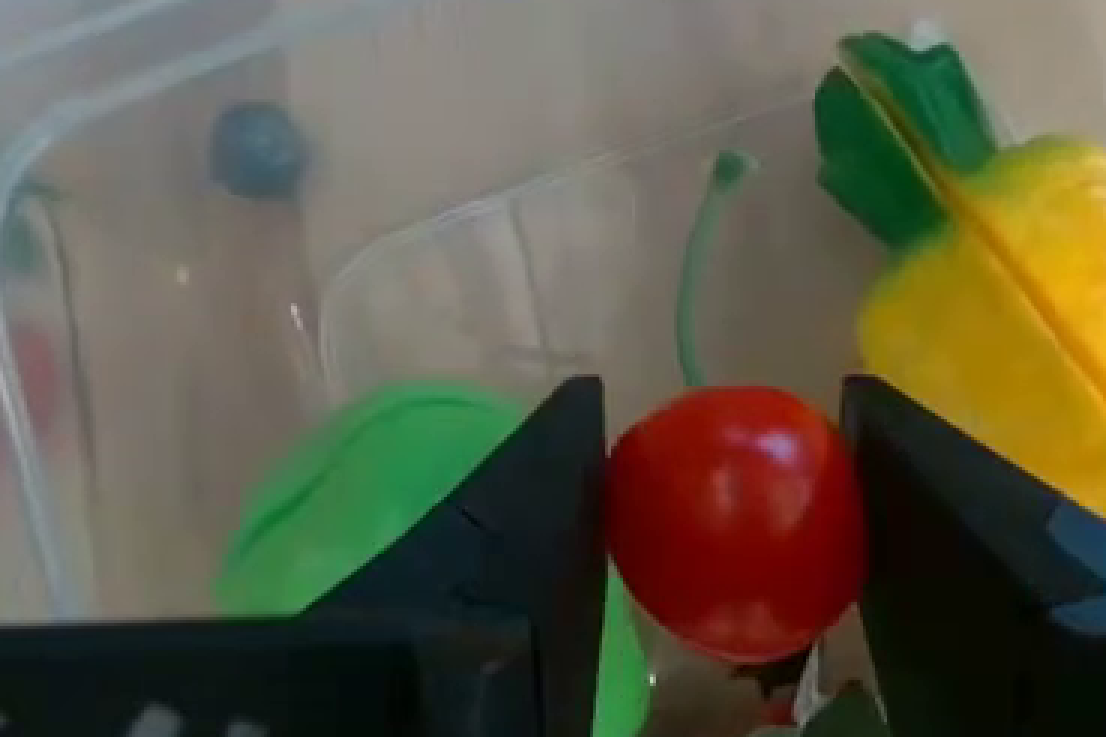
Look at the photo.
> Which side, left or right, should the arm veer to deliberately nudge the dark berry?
left
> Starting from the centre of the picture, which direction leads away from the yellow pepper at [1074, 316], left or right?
left
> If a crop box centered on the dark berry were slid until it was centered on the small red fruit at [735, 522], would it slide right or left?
right
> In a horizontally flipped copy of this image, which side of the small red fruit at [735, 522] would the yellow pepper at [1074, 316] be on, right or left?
left
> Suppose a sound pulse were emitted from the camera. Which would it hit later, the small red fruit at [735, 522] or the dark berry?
the dark berry
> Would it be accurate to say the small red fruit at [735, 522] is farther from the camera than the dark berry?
no
